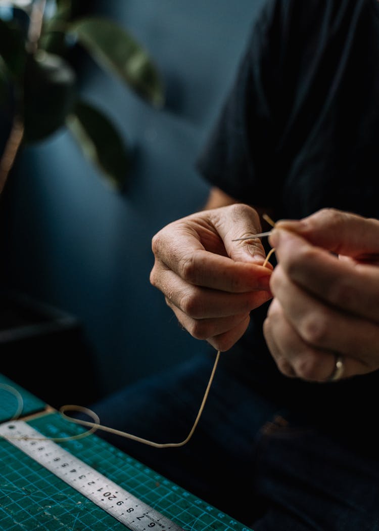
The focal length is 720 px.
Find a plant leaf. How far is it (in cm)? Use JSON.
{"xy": [120, 56], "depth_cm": 83.4}
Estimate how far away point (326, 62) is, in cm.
57.4
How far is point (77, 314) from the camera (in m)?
1.05
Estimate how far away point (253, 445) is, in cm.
54.8
